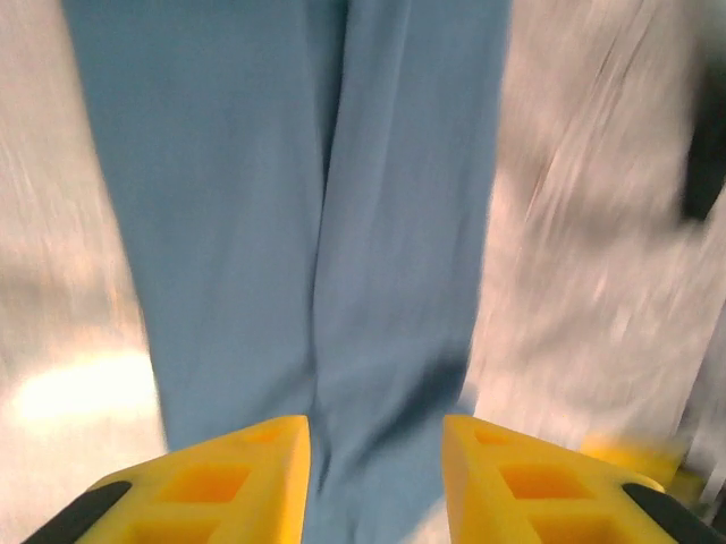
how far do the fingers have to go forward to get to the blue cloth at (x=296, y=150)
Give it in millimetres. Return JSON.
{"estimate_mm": 152}
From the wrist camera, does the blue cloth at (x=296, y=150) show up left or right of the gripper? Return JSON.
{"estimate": "left"}
